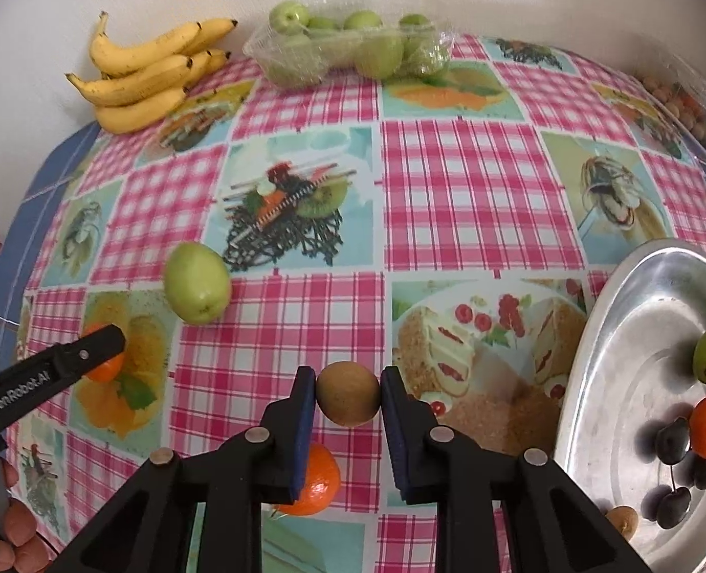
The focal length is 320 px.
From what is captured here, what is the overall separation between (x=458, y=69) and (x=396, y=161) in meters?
0.15

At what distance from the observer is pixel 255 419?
145 millimetres

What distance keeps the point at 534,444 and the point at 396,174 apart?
176 millimetres

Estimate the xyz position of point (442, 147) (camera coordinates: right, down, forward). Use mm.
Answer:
(62, -96, 195)

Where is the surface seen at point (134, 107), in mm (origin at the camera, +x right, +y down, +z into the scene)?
(-259, -219, 262)

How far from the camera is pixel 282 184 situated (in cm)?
20.2

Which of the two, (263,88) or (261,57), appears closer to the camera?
(261,57)

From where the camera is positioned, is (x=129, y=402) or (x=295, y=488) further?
(x=129, y=402)

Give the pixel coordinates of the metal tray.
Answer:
(617, 302)

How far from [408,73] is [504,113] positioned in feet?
0.30

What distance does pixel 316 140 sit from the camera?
0.697 feet

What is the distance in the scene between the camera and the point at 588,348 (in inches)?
4.11

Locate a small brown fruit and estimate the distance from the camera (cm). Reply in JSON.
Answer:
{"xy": [348, 394], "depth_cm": 10.6}

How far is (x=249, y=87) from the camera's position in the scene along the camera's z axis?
27.1 centimetres

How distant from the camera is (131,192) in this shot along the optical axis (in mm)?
233

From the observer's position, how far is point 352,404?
10.6cm

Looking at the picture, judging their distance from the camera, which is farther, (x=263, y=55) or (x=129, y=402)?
(x=263, y=55)

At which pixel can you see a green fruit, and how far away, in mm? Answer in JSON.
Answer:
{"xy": [197, 281], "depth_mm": 144}

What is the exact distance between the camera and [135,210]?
222 mm

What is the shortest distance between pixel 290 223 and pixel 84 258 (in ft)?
0.71
